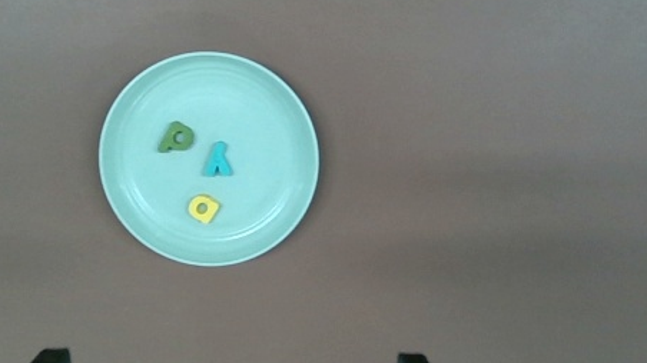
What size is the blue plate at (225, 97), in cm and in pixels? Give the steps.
Physical size ≈ 19.8 cm
Edge pixels: (99, 158), (318, 158)
Apparent size = 318 − 99 = 219 px
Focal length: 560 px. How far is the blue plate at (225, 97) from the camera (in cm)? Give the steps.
Distance = focal length × physical size ÷ apparent size = 560 × 19.8 ÷ 219 = 50.6 cm
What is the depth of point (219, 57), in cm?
48.7
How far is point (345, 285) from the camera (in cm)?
54.9
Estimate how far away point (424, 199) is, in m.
0.53
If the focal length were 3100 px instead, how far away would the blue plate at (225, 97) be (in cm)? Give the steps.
Distance = focal length × physical size ÷ apparent size = 3100 × 19.8 ÷ 219 = 280.3 cm
